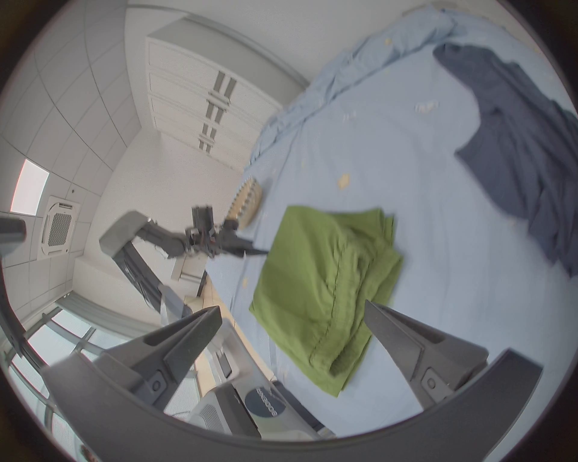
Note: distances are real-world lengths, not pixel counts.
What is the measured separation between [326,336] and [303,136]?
66.8 cm

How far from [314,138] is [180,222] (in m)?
3.606

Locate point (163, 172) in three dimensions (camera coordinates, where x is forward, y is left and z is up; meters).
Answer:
(2.787, 2.801, 1.315)

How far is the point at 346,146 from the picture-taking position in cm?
34.1

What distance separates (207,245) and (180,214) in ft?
11.642

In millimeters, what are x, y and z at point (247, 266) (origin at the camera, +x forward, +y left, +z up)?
(529, 142, -120)

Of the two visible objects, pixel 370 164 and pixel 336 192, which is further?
pixel 336 192

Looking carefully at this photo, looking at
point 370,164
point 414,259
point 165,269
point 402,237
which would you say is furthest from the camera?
point 165,269

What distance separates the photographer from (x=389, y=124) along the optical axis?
0.825ft

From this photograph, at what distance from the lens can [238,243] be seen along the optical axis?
13.58 inches

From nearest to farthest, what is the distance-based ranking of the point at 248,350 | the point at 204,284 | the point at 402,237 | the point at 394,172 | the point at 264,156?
the point at 402,237 < the point at 394,172 < the point at 248,350 < the point at 264,156 < the point at 204,284

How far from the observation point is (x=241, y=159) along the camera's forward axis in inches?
85.15

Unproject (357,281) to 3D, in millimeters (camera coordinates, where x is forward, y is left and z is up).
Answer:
(173, -83, -59)

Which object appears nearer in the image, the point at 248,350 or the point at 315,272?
the point at 315,272

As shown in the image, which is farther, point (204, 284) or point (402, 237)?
point (204, 284)

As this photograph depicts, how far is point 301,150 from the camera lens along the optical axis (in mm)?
543

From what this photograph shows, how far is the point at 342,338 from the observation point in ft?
0.553

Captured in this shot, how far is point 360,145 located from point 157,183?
4020 millimetres

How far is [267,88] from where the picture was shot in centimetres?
106.0

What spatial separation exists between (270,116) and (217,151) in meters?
1.209

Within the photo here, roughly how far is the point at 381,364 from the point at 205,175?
3.887m

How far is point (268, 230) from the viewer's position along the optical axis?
498 mm

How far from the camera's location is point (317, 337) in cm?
18.6
